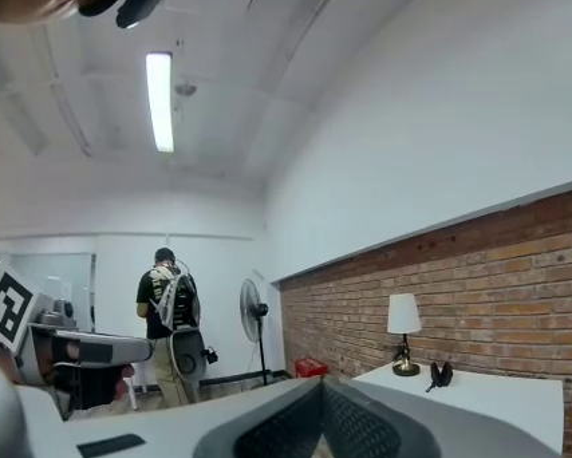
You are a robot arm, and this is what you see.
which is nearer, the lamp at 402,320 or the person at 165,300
lamp

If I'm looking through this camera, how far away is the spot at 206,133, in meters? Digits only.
2.48

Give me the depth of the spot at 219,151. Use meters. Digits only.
2.81

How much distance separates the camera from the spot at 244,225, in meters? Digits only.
3.10

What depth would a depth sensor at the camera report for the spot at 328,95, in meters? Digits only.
1.81

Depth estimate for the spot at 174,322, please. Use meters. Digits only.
1.51

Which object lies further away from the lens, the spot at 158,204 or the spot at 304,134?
spot at 158,204

